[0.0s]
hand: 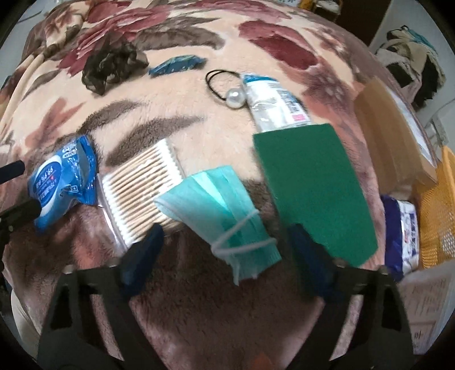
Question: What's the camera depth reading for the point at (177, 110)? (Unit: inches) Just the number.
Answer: 7

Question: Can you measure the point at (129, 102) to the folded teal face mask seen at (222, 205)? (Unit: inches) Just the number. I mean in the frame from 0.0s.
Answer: 6

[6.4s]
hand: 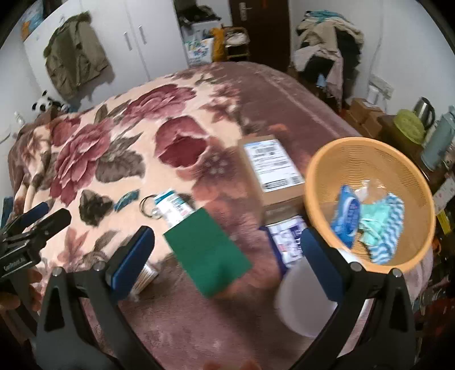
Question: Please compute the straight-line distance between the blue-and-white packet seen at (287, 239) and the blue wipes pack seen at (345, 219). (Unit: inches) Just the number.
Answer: 4

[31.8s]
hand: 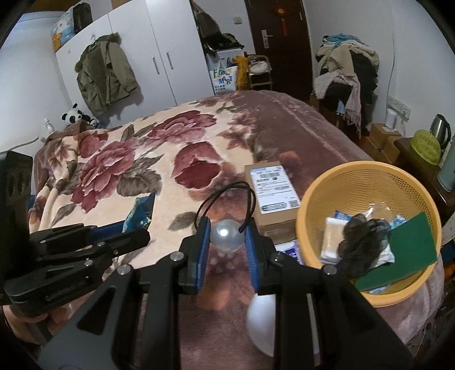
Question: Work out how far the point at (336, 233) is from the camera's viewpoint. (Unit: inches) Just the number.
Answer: 9

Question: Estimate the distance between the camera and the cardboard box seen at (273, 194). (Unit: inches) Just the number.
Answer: 13

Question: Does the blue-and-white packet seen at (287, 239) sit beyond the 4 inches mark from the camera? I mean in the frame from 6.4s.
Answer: yep

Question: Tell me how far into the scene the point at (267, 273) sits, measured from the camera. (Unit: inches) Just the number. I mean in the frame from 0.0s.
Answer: 5

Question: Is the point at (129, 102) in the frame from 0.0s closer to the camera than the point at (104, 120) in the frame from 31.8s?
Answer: yep

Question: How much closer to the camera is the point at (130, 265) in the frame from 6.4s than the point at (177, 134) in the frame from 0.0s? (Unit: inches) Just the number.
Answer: 4

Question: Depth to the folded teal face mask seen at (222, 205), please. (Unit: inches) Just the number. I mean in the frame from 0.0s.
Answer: 5

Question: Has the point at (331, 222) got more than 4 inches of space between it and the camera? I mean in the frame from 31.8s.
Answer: yep

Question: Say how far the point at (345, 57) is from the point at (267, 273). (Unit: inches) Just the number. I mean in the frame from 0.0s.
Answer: 20

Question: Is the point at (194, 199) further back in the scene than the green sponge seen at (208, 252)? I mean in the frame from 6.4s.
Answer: yep

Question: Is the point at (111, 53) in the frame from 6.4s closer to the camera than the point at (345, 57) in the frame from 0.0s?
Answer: nope

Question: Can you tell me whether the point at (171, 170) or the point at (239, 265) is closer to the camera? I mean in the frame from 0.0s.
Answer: point at (239, 265)

